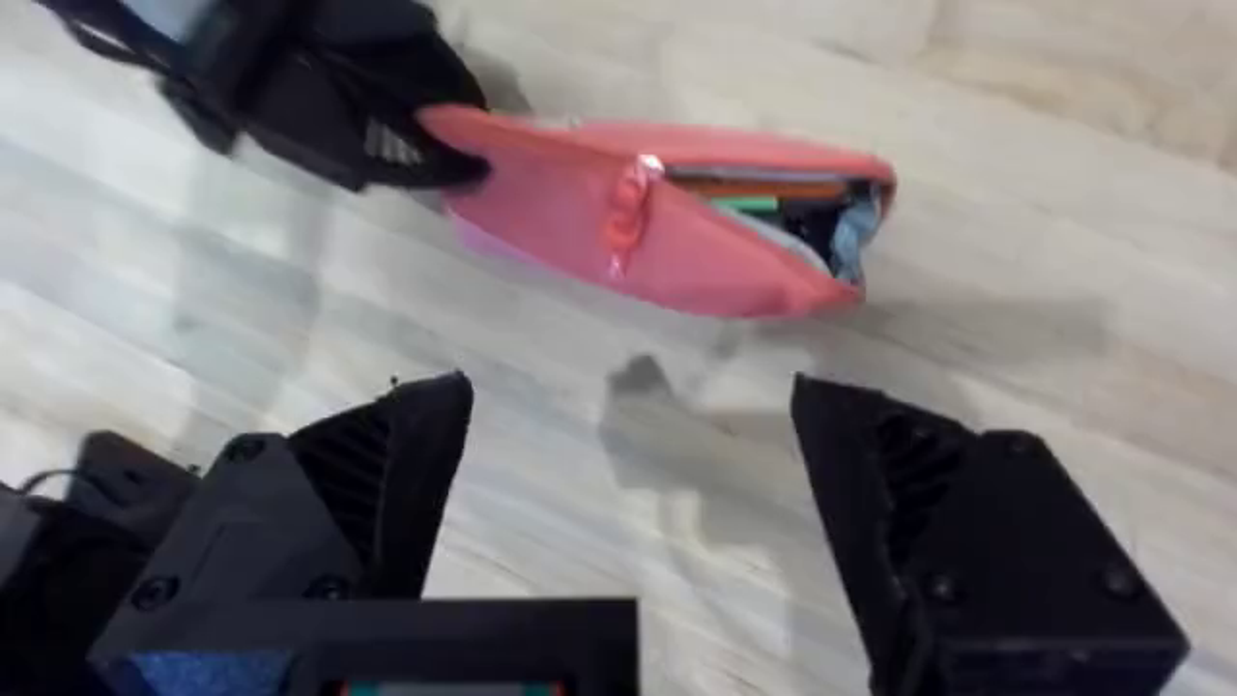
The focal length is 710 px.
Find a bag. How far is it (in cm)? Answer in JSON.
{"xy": [716, 221], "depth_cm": 29.8}
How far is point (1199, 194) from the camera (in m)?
0.335
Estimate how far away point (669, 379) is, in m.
0.391
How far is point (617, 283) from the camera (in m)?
0.347
